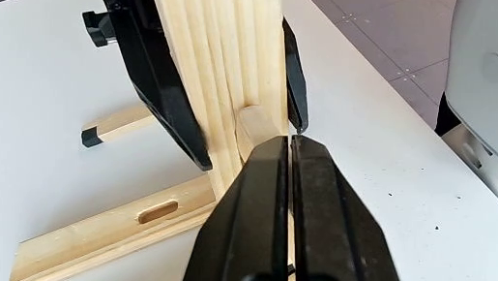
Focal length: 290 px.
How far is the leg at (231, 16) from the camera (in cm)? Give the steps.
Actual size ≈ 4.1 cm
Edge pixels: (165, 36), (280, 3)
Apparent size = √((280 − 165)² + (36 − 3)²) = 120 px
Depth = focal length × actual size ÷ apparent size = 290 × 4.1 ÷ 120 = 9.9 cm
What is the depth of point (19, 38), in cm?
41.9
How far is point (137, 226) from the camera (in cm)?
21.9
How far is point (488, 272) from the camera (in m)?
0.204
